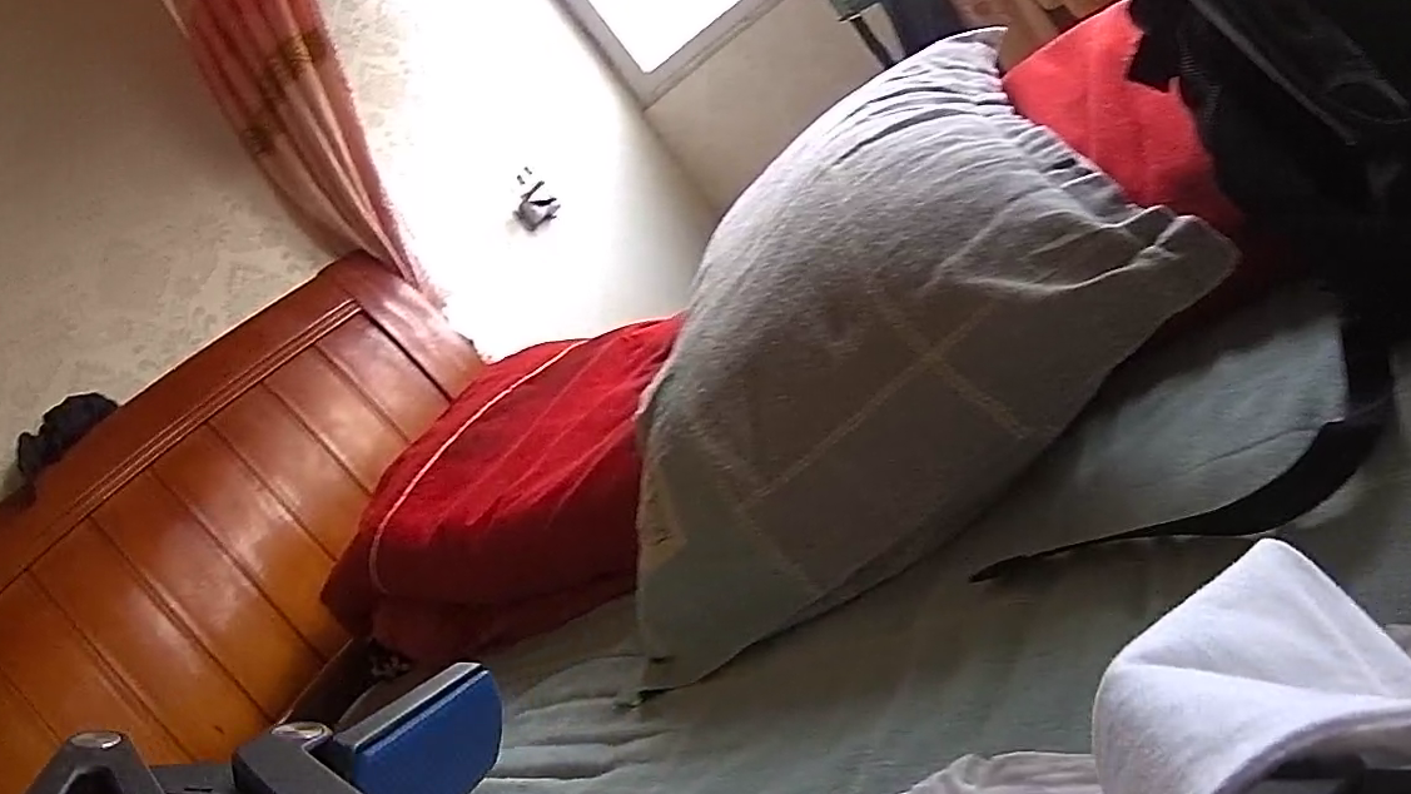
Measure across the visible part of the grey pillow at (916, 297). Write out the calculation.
Physical size ≈ 39.1 cm
Edge pixels: (639, 562), (1070, 151)
Apparent size = √((1070 − 639)² + (562 − 151)²) = 596 px
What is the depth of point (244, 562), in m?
1.147
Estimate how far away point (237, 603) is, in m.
1.112
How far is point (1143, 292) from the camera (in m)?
0.435
